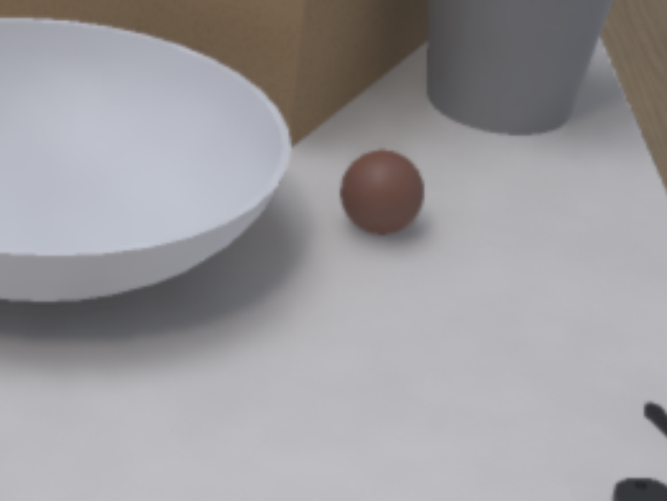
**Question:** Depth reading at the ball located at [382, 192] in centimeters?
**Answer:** 67.7 cm

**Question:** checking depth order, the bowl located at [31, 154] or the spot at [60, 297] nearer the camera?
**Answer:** the spot at [60, 297]

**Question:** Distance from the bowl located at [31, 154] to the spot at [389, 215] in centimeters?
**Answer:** 13.9 cm

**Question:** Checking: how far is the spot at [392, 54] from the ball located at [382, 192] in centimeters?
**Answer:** 15.5 cm

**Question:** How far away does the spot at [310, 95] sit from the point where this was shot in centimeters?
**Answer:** 74.8 cm

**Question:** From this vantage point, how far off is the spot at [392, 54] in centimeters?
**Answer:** 81.8 cm

